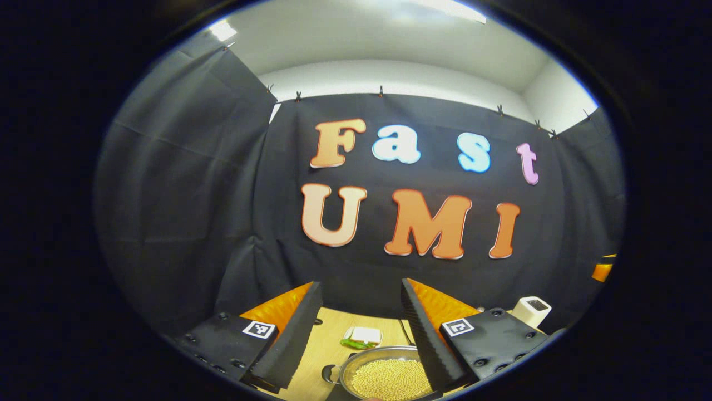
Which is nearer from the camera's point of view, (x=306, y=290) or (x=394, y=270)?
(x=306, y=290)

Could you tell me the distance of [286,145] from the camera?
2.917 ft

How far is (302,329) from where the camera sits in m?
0.079

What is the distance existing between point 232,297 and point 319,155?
3.161ft

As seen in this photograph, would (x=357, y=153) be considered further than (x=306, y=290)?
Yes

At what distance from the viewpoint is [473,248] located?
616 mm

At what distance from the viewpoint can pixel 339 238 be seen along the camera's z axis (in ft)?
2.488

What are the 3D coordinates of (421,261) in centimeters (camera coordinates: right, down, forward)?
(27.5, 27.7, 66.9)

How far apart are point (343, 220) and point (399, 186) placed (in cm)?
28.9

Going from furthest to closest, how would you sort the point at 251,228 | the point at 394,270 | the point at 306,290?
the point at 251,228, the point at 394,270, the point at 306,290

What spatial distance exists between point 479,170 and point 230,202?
1201 mm

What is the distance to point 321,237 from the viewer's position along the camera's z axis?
30.60 inches

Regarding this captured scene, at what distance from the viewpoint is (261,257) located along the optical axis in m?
0.821

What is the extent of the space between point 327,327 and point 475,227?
78.5cm

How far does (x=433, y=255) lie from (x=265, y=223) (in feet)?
2.725

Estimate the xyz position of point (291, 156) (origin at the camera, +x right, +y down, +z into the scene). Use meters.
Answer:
(-0.343, -0.280, 0.882)

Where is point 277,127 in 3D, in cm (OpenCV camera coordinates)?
(-47.9, -52.7, 92.9)

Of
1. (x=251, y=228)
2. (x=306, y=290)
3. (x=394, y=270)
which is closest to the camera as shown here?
(x=306, y=290)

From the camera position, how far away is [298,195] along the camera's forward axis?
84.5 centimetres

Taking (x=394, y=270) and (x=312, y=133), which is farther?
(x=312, y=133)

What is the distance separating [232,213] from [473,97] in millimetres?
1593

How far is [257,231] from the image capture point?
0.844 m

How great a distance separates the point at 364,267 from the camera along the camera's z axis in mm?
718
